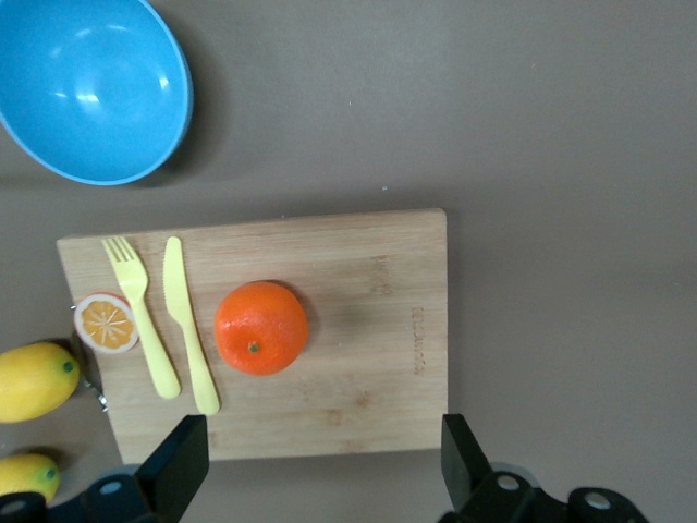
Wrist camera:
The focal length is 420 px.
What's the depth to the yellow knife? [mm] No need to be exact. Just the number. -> 377
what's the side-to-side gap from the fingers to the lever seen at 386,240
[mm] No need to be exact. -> Lever not visible.
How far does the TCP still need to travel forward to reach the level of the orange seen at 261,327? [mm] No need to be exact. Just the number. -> 156
